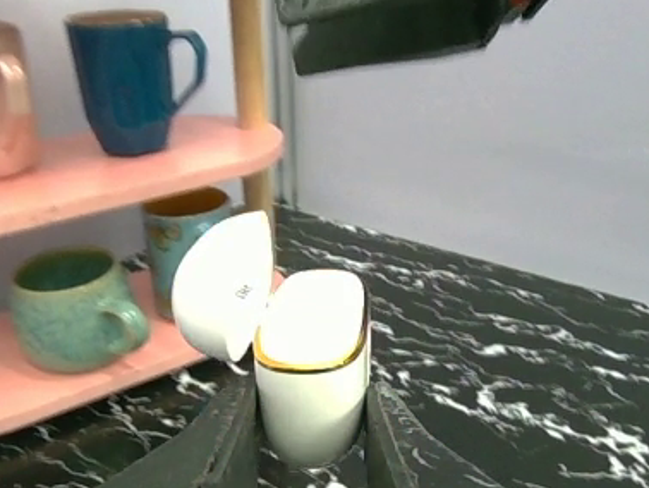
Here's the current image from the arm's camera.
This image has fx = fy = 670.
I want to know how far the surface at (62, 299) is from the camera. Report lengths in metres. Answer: 0.540 m
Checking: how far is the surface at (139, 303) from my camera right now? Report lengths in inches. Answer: 26.9 in
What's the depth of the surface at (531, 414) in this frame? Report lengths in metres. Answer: 0.570 m
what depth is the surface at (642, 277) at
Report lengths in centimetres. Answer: 80.3 cm
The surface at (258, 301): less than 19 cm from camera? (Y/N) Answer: Y
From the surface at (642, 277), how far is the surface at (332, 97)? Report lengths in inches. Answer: 18.8 in
